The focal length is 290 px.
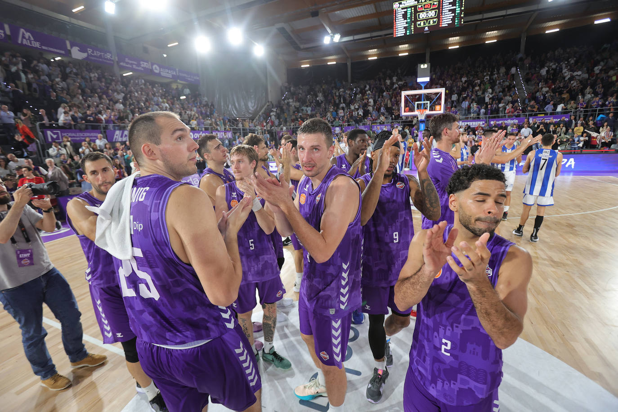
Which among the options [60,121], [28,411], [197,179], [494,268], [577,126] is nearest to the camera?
[494,268]

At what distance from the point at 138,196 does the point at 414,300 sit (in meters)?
1.49

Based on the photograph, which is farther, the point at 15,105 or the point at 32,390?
the point at 15,105

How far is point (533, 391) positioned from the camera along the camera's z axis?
258 cm

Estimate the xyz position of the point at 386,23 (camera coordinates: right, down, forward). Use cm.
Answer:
(488, -1147, 1811)

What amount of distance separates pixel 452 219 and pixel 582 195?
9.29m

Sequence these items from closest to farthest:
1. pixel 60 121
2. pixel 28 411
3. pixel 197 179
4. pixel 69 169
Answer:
pixel 28 411
pixel 197 179
pixel 69 169
pixel 60 121

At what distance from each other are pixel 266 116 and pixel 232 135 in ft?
21.3

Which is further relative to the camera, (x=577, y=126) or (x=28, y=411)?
(x=577, y=126)

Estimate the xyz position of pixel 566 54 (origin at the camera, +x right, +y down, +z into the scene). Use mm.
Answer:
(17674, -10419, 19766)

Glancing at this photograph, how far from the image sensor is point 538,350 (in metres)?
3.03

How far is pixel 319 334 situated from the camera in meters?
2.17

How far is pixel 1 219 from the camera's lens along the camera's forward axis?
2.71 m

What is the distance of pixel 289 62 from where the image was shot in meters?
25.7

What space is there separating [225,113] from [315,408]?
80.7 feet

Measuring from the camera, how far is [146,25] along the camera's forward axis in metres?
17.3

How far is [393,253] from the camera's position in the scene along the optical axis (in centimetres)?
271

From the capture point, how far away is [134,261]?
1.44 metres

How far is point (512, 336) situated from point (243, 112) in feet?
83.1

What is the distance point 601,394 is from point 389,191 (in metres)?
2.51

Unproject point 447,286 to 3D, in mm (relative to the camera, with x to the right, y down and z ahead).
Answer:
(746, 433, 1553)

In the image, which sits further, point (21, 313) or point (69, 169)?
point (69, 169)

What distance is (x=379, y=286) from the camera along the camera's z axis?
2686 millimetres
